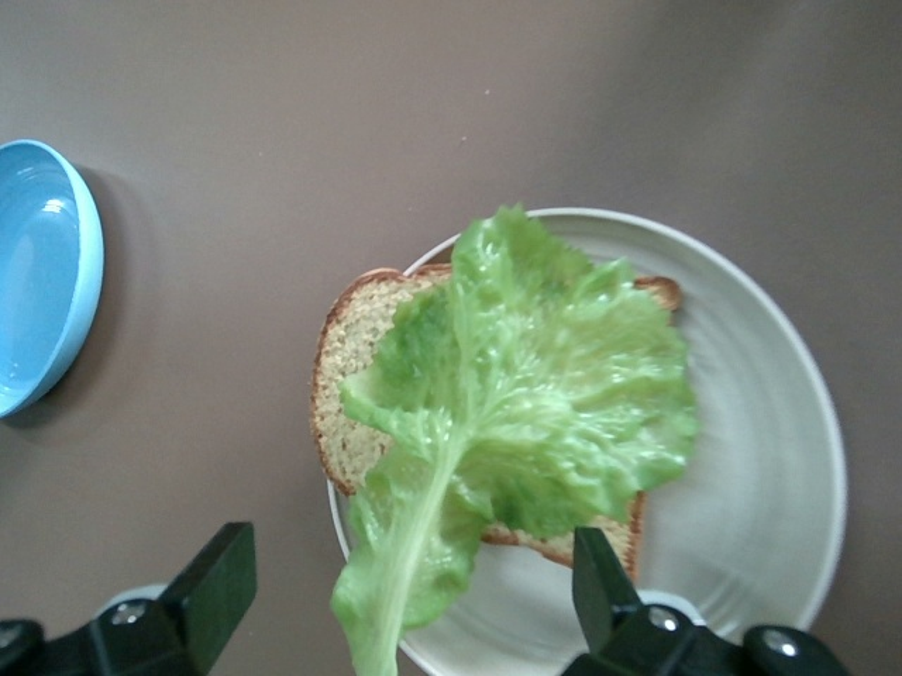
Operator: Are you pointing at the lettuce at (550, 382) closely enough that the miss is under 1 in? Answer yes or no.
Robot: no
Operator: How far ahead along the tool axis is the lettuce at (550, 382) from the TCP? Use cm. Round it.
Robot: 3
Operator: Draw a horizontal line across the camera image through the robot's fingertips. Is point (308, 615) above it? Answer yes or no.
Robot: no
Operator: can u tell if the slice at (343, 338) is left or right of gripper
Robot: left
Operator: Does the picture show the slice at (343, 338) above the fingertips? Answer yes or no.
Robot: yes
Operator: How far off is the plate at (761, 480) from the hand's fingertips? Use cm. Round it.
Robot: 13
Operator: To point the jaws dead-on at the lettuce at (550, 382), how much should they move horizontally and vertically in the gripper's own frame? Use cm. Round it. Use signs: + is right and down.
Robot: 5, -4
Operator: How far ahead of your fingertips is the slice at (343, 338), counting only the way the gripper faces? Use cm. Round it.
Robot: 7
